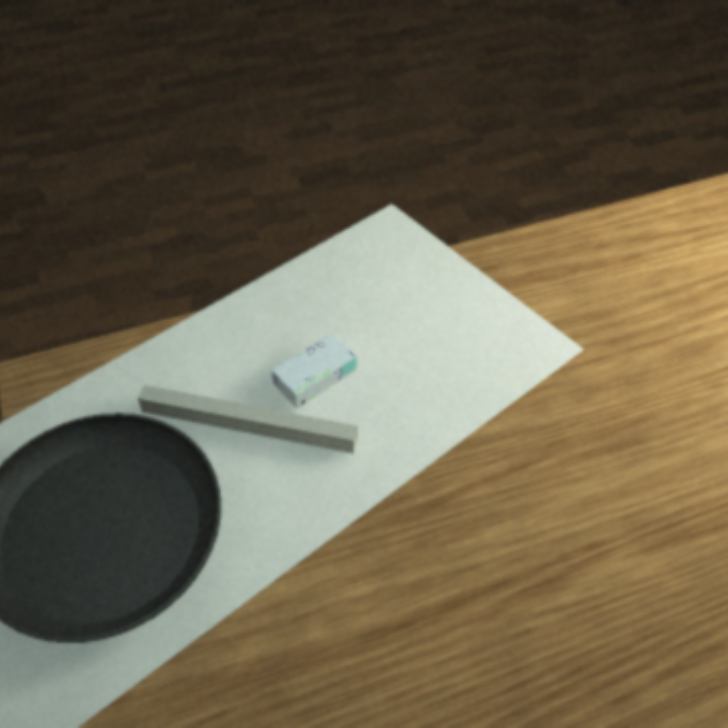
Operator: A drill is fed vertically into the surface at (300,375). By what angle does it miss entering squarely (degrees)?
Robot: 1 degree
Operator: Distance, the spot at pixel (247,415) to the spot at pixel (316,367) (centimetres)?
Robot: 9.2cm
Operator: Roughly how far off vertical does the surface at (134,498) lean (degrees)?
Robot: 90 degrees
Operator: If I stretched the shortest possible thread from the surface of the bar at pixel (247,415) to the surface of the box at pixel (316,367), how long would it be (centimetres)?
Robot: 2.3cm
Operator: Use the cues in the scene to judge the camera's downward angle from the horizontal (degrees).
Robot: 51 degrees
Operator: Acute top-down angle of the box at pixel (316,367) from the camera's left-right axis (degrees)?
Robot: 40 degrees
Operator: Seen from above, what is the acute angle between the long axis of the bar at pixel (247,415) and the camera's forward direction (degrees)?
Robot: 79 degrees
